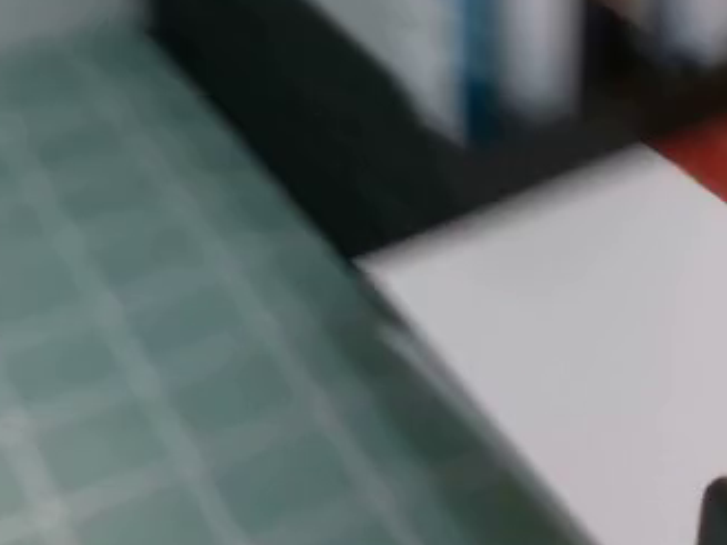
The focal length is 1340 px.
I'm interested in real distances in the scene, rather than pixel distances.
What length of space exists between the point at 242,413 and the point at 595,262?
13.1cm

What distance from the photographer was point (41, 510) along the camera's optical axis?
0.435 meters

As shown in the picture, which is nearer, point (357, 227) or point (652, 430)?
point (652, 430)

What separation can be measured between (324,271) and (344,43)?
0.343 feet

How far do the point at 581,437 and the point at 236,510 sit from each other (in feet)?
0.403

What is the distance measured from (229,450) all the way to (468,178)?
0.401ft

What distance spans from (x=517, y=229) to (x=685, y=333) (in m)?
0.063

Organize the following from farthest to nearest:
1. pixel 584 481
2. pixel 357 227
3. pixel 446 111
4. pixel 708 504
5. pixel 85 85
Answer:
1. pixel 85 85
2. pixel 357 227
3. pixel 446 111
4. pixel 584 481
5. pixel 708 504

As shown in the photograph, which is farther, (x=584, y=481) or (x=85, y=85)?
(x=85, y=85)

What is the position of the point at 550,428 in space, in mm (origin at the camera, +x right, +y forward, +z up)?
(50, 367, -42)

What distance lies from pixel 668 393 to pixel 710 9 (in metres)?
0.135

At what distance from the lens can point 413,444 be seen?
44.7 centimetres

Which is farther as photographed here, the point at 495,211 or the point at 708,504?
the point at 495,211

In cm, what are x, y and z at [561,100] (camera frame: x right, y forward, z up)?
(6.3, 43.5, 5.5)

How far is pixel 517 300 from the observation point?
0.404m

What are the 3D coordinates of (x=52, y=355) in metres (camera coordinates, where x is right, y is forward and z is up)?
(-0.113, 0.485, -0.030)

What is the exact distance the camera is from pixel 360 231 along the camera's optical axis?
19.14 inches

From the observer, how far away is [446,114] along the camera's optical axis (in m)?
0.414

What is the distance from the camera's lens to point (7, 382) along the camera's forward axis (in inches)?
18.72

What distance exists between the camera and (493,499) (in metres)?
0.429

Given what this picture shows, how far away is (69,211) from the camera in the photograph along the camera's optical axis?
54.3 cm

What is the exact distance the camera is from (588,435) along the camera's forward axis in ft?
1.198

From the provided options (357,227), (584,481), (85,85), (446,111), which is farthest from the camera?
(85,85)
